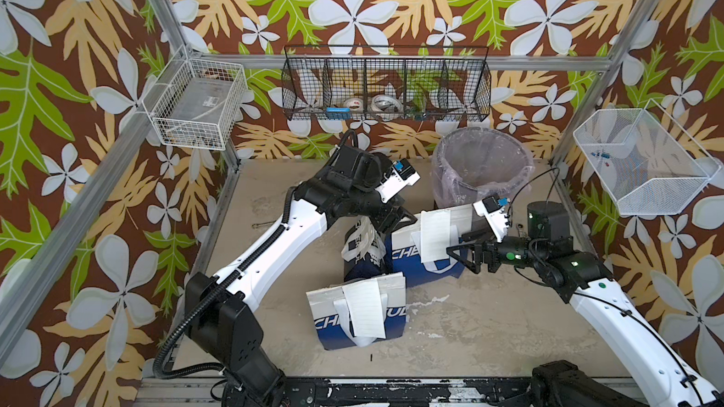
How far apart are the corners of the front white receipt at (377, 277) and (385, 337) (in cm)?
12.7
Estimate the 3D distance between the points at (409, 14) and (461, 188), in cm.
46.8
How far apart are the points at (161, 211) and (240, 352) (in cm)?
57.2
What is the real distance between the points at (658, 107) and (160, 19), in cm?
123.5
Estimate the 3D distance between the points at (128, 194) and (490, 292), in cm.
91.9
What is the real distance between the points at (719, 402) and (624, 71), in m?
0.849
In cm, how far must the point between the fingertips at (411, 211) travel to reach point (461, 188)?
14.6
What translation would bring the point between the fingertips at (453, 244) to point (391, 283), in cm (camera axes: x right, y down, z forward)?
-14.1, 6.9, -6.6
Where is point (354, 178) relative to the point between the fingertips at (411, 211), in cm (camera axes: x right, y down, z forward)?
-11.9, -6.7, -13.8
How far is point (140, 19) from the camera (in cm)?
78.4
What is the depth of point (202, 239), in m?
1.074
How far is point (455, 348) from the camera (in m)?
0.836
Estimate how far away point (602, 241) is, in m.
1.007
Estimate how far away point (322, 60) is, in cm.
92.9
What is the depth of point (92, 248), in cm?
64.1
